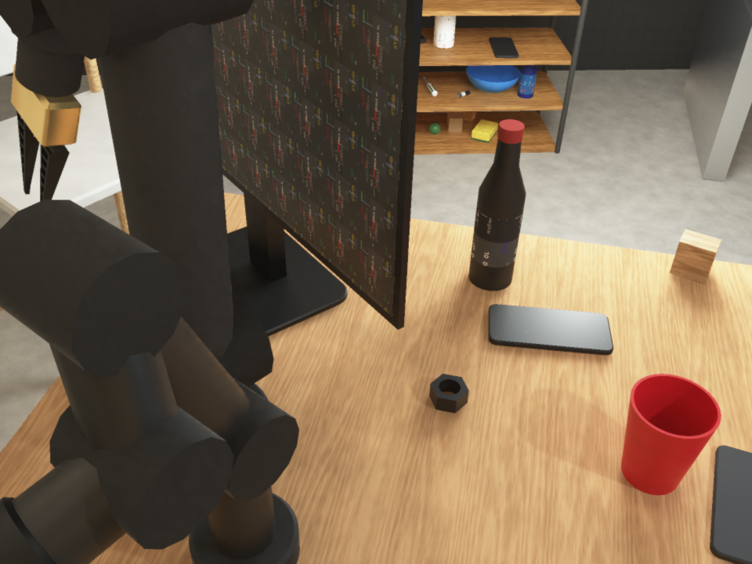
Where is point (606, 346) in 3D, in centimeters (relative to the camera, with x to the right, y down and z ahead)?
(28.3, 7.9, 95.2)

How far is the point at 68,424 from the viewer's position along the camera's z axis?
46.5 centimetres

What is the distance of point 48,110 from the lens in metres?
0.794

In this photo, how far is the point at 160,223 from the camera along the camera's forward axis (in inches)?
23.95

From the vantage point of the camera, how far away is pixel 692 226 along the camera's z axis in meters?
2.317

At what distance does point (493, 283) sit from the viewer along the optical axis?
1.038 metres

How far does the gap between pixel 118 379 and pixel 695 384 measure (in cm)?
57.4

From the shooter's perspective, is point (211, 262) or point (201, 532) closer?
point (211, 262)

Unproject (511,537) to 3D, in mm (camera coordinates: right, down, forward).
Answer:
(130, 247, 748)

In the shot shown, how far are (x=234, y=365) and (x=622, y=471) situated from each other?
417 mm

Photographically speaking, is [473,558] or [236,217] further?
[236,217]

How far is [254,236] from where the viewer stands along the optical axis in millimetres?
1023

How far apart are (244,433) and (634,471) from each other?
421 mm

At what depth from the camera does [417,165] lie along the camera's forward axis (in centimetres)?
257.0

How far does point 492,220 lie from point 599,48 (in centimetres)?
247.7

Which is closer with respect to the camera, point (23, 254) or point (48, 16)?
point (23, 254)

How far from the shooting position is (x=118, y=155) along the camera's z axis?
1.920 feet
